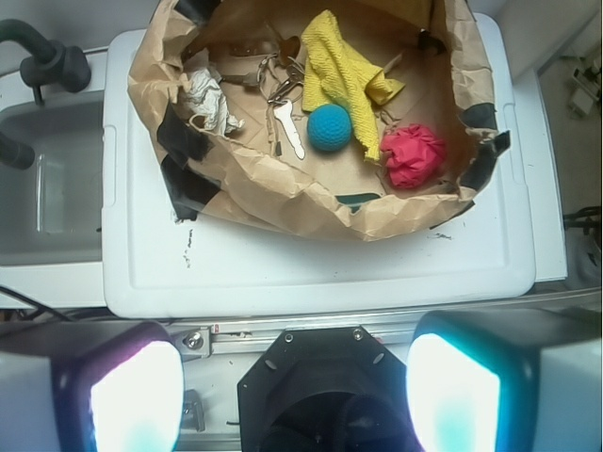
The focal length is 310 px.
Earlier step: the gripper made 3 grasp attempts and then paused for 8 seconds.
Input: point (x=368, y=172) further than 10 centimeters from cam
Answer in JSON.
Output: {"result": true}
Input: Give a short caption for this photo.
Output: Assorted small items seen from a robot gripper
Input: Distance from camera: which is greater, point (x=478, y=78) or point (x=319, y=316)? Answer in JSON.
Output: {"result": "point (x=319, y=316)"}
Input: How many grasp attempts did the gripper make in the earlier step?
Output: 3 attempts
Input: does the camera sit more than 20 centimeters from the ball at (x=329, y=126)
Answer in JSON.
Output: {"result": true}
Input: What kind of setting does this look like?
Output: A counter beside a sink
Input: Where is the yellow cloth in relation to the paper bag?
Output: The yellow cloth is inside the open brown paper bag.
